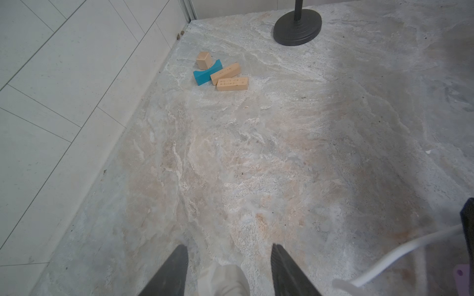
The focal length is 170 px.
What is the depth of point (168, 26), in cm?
54.0
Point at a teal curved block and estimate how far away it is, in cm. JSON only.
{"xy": [201, 75], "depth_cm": 41.8}
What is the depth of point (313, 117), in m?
0.32
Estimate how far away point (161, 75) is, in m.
0.49
